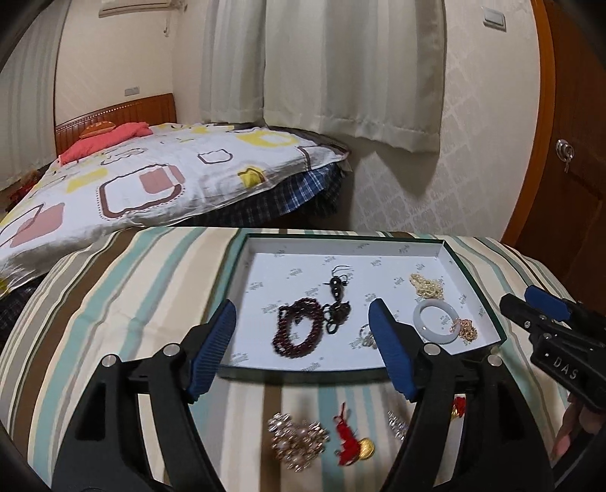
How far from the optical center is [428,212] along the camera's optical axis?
2.625ft

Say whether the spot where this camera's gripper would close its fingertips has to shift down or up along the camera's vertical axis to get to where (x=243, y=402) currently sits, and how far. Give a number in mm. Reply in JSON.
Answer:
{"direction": "down", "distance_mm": 108}

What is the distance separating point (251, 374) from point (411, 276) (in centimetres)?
25.7

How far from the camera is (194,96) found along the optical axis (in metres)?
1.684

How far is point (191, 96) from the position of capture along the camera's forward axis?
171.5 centimetres

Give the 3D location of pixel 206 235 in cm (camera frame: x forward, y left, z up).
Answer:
(40.3, 17.6, 1.5)

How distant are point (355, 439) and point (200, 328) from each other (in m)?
0.164

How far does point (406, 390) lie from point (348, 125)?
910 mm

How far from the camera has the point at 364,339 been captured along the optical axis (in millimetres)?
234

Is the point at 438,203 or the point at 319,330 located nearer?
the point at 319,330

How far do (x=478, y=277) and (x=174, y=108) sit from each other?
2.804 meters

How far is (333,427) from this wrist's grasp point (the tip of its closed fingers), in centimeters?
12.9

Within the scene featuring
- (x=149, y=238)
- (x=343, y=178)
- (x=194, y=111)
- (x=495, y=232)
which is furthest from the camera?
(x=194, y=111)

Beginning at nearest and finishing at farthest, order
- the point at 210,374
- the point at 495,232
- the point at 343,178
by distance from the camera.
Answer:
the point at 210,374 < the point at 495,232 < the point at 343,178

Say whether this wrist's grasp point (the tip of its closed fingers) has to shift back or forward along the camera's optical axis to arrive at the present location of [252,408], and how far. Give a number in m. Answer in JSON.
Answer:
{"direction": "forward", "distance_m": 0.035}

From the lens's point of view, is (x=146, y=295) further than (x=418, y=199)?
No

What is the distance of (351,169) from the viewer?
95.2cm

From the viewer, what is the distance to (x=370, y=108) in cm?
73.4

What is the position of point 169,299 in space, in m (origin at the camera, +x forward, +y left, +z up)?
(0.260, 0.172, -0.072)

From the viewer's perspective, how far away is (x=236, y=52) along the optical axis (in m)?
0.892

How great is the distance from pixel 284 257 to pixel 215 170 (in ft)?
1.478

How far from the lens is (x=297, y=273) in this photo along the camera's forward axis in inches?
12.61

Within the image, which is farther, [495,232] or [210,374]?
[495,232]

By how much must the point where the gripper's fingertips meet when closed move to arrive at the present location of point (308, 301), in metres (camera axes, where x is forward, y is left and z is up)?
(0.135, -0.007, -0.032)

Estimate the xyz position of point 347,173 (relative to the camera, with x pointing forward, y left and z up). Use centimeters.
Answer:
(98.1, -20.0, 31.0)

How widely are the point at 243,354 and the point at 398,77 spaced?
2.700 feet

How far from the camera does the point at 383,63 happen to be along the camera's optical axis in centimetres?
57.9
